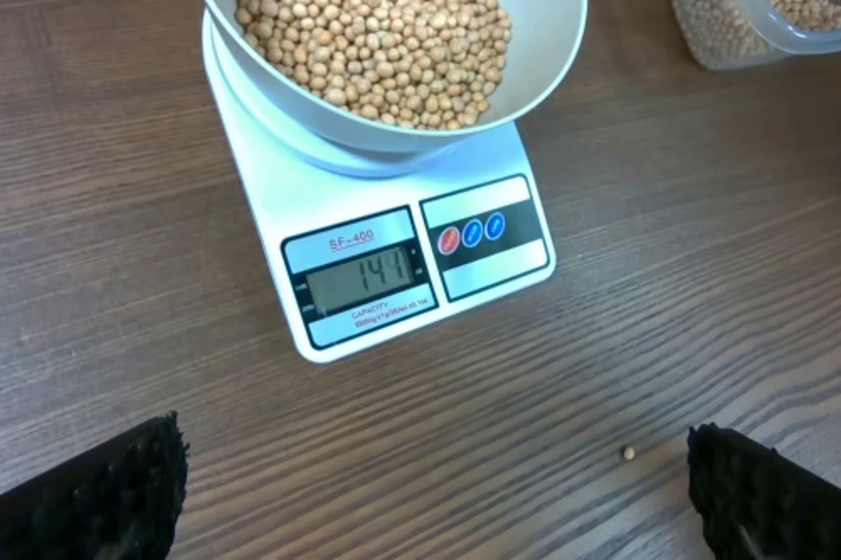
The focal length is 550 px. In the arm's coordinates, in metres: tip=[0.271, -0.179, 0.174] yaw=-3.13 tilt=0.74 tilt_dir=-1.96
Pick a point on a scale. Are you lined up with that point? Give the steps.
Scale: at (394, 249)
Where the gripper would land if lowered vertically: (321, 404)
Gap right in the image ~ 0.030 m
Gap up in the image ~ 0.077 m
Image right, in the arm's axes = (cos(yaw), sin(yaw)) = (cos(-3.13), sin(-3.13)) = (-1.000, -0.012)
Image up, in the arm's axes = (-sin(yaw), cos(yaw)) = (0.012, -1.000)
Move = gap right * image right + gap up * image up = 0.030 * (-1.000, -0.012) + 0.077 * (0.012, -1.000) = (-0.029, -0.077) m
Goal = tip + move = (0.271, -0.179) + (-0.029, -0.077) = (0.242, -0.256) m
Distance to move = sqrt((-0.029)**2 + (-0.077)**2) = 0.082 m
Lined up (within 0.02 m)? 0.082 >= 0.02, so no
